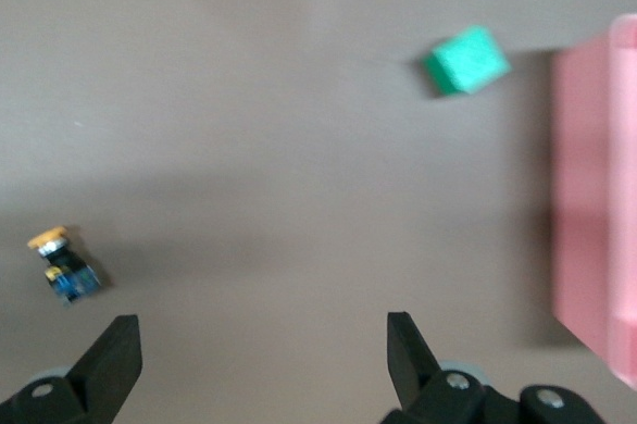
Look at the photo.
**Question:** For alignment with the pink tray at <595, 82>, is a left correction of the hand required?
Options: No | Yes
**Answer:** No

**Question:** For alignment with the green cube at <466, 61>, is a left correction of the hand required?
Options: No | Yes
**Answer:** No

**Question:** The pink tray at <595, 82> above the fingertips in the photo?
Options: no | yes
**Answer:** yes

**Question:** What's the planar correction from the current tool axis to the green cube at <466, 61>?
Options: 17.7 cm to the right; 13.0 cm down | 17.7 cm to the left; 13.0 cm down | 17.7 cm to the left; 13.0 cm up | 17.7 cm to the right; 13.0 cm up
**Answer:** 17.7 cm to the right; 13.0 cm up

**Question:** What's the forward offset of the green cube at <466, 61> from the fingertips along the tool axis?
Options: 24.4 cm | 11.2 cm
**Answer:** 24.4 cm

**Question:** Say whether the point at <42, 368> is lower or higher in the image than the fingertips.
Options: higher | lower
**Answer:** lower

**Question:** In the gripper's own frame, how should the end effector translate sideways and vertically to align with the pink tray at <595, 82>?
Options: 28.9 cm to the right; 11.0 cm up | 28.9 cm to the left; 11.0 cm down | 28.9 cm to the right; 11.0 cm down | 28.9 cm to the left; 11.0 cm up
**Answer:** 28.9 cm to the right; 11.0 cm up

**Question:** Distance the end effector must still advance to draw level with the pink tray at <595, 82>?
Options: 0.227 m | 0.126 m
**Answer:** 0.227 m

